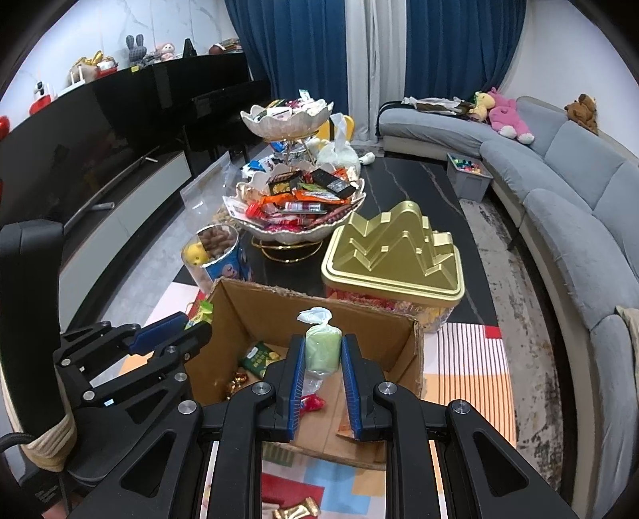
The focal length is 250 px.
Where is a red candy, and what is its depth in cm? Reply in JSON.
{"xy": [314, 403], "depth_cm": 29.0}
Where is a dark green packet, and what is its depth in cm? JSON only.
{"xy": [260, 357], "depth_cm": 33.3}
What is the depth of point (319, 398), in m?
0.300
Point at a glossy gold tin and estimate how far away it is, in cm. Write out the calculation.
Position in the image: (393, 256)
Opposite edges: (388, 300), (408, 200)
Apparent size = sqrt((408 - 388)**2 + (300 - 200)**2) = 102 px
Physical size ~ 13.1 cm
Distance from the camera = focal length * physical size / apparent size = 250 * 13.1 / 102 = 32.1 cm
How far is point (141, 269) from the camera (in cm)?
111.2
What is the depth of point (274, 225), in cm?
44.0
